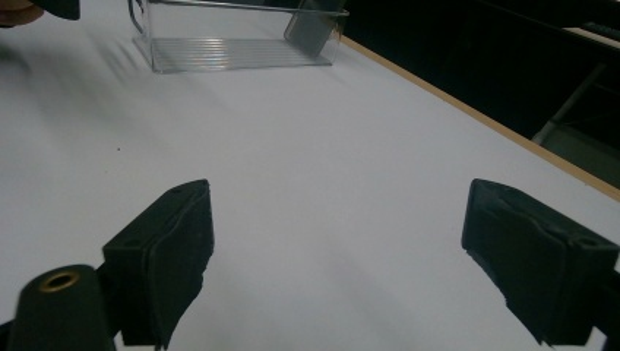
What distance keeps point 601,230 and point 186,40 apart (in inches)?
17.82

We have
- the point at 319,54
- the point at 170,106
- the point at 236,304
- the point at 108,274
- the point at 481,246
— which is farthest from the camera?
the point at 319,54

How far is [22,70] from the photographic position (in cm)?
28.1

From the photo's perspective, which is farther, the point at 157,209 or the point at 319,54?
the point at 319,54

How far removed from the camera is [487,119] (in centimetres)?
51.1

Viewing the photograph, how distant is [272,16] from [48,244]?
12.49 inches

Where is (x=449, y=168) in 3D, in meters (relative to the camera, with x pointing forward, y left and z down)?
(0.320, -0.142, -0.006)

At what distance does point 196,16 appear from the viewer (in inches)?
12.61

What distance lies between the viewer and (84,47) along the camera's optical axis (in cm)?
33.8

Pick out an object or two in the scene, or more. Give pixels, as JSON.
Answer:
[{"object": "clear tray", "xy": [225, 44]}]

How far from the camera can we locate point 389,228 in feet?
0.77

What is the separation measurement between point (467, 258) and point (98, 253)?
0.777 ft

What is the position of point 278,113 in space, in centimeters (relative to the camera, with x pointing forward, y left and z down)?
(32.7, 3.2, -6.4)

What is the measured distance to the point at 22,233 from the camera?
0.557 feet

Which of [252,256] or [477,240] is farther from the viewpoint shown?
[252,256]

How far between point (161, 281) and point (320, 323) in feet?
0.40

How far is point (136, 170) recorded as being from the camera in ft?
0.73

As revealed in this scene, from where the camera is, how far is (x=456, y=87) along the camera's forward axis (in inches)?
62.17
